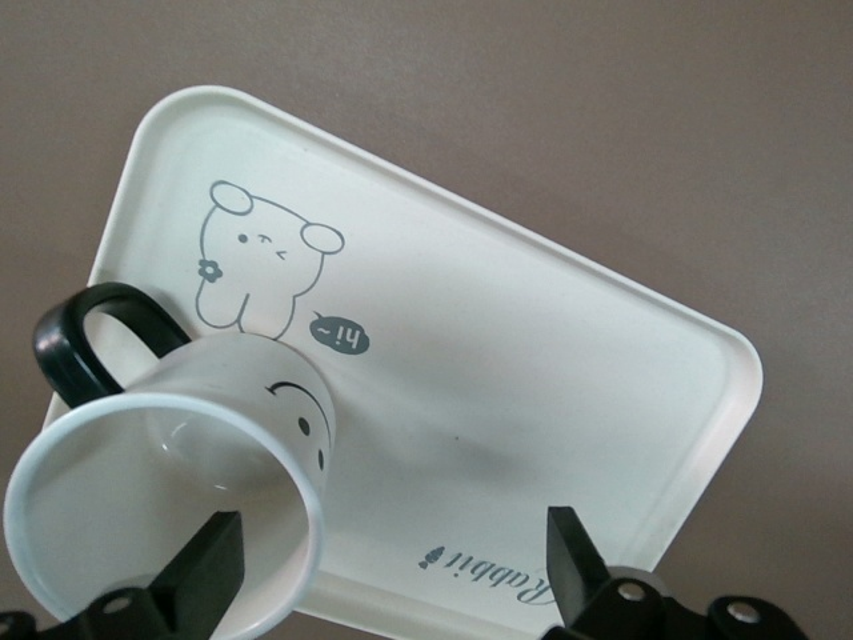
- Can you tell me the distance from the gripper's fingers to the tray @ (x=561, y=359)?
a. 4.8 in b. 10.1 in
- a. 4.8 in
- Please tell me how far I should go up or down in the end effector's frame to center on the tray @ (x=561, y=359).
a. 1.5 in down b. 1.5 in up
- b. 1.5 in up
